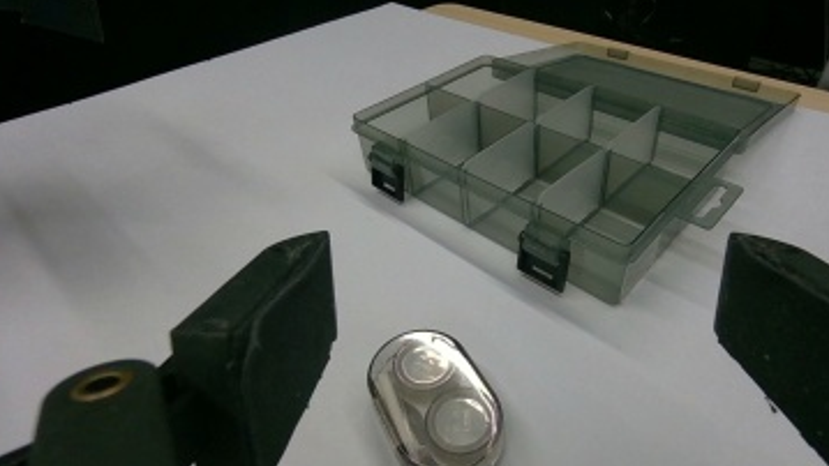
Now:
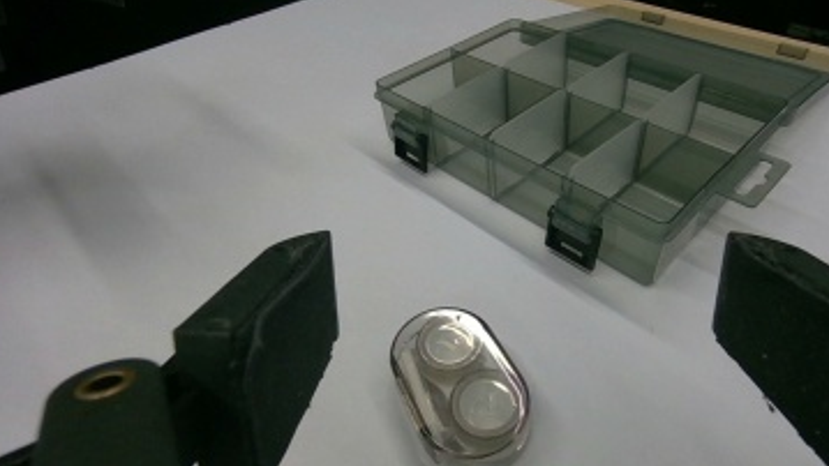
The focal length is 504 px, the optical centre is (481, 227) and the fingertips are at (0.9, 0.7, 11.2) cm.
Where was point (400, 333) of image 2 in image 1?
[377, 356]
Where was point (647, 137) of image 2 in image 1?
[611, 165]
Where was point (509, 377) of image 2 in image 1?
[482, 395]
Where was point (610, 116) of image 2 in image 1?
[578, 146]
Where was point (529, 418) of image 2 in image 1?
[502, 434]
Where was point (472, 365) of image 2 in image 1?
[446, 385]
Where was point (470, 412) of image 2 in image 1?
[445, 429]
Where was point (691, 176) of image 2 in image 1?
[653, 201]
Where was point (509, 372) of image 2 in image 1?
[482, 390]
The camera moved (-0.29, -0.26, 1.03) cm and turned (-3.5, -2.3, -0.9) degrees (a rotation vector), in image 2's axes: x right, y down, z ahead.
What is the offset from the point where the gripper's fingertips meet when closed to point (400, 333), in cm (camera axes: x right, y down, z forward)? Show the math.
Same point in image 1: (377, 356)
Lens distortion: small, but the shift is too small to rely on once the turn is undone
Estimated depth ~ 19.5 cm
Right of the camera = (x - centre x) * depth / focal length = (400 - 481) * 19.5 / 504 = -3.1 cm
Down from the camera = (y - centre y) * depth / focal length = (333 - 227) * 19.5 / 504 = 4.1 cm
From the fingertips = (right, down, depth) - fingertips = (-3.1, 4.1, 19.5) - (0.9, 0.7, 11.2) = (-4.0, 3.4, 8.3) cm
Between the fingers? no
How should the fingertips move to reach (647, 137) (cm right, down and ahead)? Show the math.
Same point in image 1: (611, 165)
Lens distortion: small
With the camera's turn undone = (611, 165) rotated by (3.5, 2.3, 0.9) degrees = (635, 135)
Shift in x = 635 - 647 = -12 px
Pixels from centre = 635 - 481 = 154 px
Depth = (focal length * move right - pixels from centre * move ahead) / shift = (504 * (-0.29) - 154 * 1.03) / (-12) = (-146.16 - 158.62) / (-12) = -304.78 / (-12) = 25.4 cm
Right of the camera = (x - centre x) * depth / focal length = (647 - 481) * 25.4 / 504 = 8.4 cm
Down from the camera = (y - centre y) * depth / focal length = (137 - 227) * 25.4 / 504 = -4.5 cm
From the fingertips = (right, down, depth) - fingertips = (8.4, -4.5, 25.4) - (0.9, 0.7, 11.2) = (7.5, -5.2, 14.2) cm
Between the fingers? no
